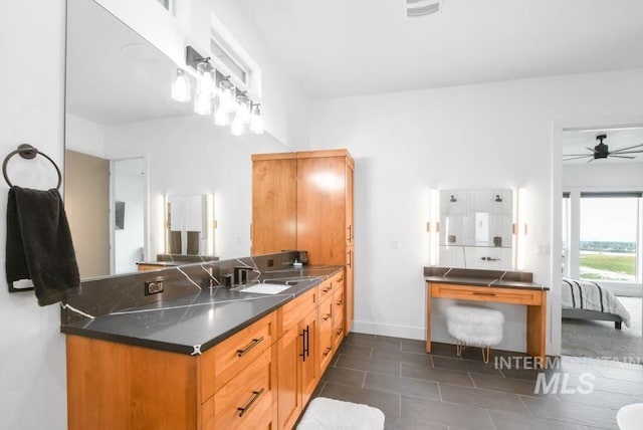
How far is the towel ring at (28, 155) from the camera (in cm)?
105.0
